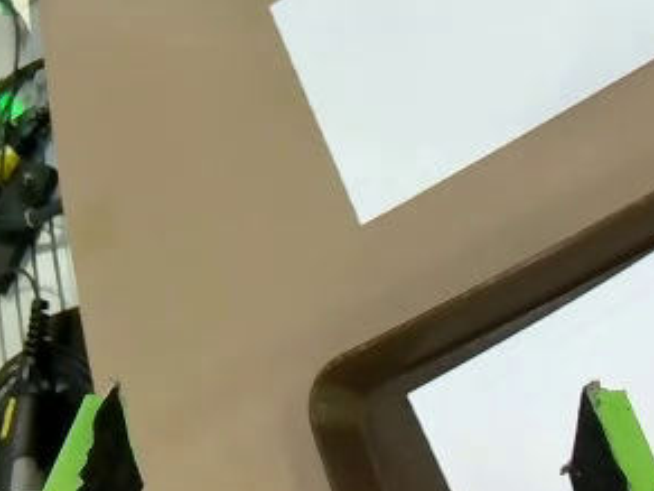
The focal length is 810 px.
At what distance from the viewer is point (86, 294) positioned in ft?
1.949

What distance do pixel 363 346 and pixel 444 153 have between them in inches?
5.34

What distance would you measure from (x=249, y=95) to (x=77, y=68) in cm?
19.9

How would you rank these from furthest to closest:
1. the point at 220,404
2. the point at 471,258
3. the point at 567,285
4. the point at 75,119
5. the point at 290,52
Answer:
the point at 75,119, the point at 290,52, the point at 220,404, the point at 471,258, the point at 567,285

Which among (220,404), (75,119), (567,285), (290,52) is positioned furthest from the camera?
(75,119)

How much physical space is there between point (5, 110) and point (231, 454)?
0.600 m

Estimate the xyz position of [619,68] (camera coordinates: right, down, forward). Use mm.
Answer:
(180, -107, 467)

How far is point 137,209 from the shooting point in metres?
0.599

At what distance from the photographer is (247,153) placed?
0.571 metres

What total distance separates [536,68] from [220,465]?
12.62 inches

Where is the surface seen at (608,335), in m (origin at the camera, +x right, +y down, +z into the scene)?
(0.150, 0.050, 0.416)

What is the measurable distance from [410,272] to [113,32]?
370 mm

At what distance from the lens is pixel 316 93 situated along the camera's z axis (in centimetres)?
56.2

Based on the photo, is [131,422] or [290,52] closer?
[131,422]

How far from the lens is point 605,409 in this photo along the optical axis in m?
0.121

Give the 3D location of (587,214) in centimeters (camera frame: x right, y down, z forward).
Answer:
(15.0, -1.6, 44.9)

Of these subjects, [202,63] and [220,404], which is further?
[202,63]

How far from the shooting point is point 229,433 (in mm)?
503

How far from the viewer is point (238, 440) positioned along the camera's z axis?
1.639 ft

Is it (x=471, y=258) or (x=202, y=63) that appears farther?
(x=202, y=63)

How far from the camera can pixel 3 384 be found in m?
0.769

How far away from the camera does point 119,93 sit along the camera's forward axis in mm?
650

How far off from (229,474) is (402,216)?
19.5cm
